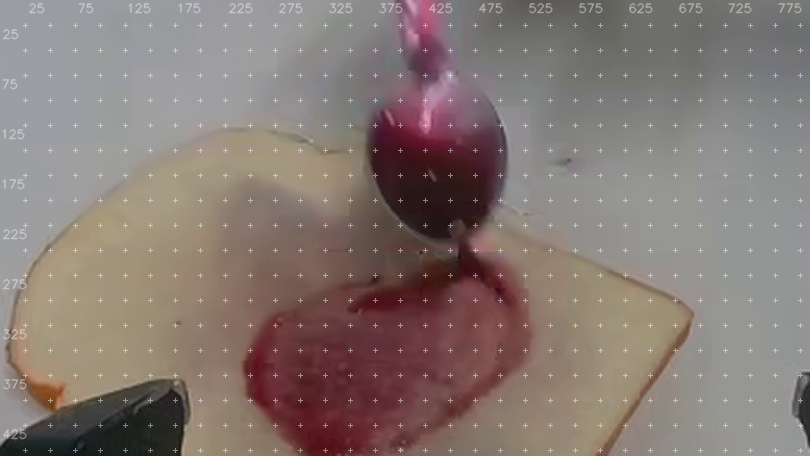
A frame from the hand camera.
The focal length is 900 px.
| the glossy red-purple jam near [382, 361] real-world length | 6.4 cm |
